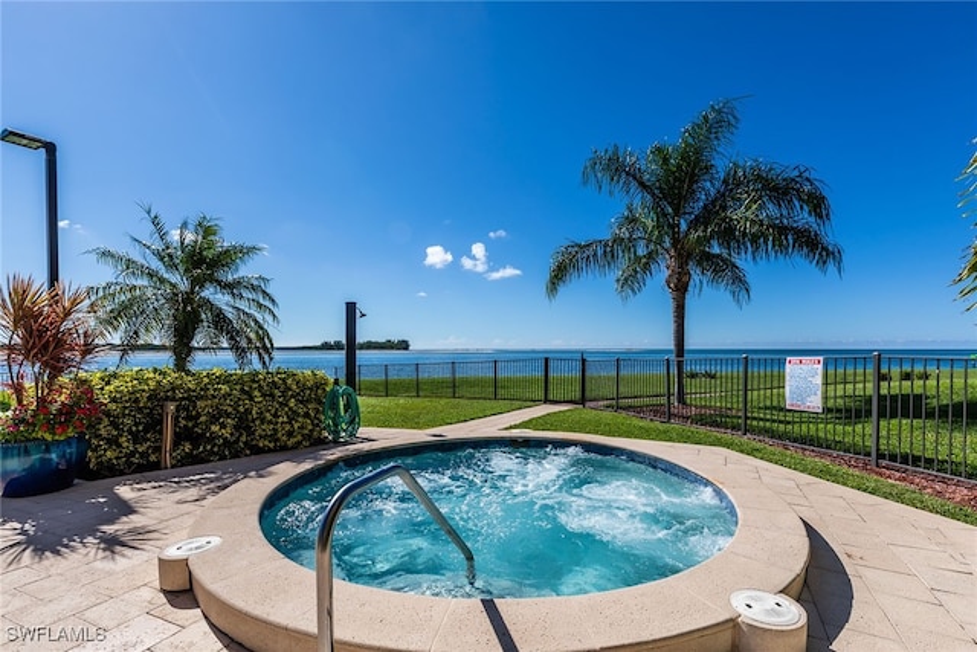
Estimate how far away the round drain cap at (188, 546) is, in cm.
281.1
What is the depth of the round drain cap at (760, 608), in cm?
212.6
